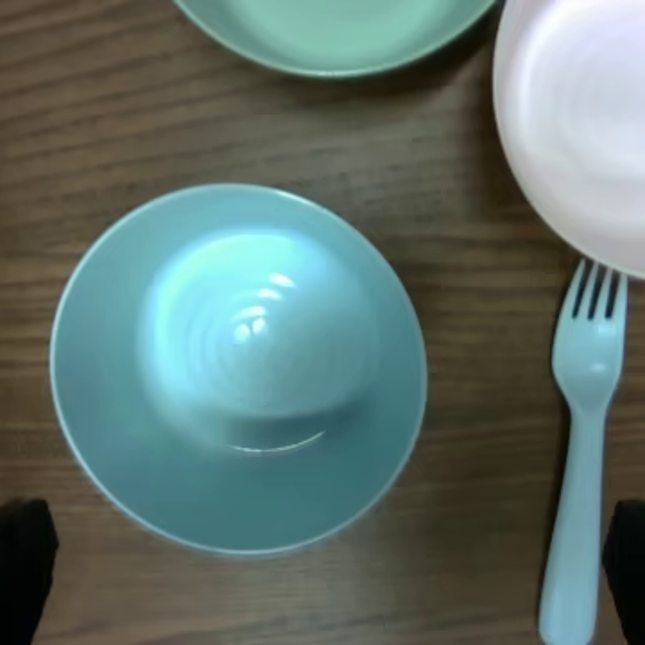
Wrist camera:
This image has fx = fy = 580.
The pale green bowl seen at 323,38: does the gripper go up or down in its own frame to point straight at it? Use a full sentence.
For pointing at the pale green bowl seen at 323,38, the required vertical shift in the end effector's frame is up.
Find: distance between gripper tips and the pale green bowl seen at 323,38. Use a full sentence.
The pale green bowl seen at 323,38 sits 17.5 cm from the gripper's fingertips.
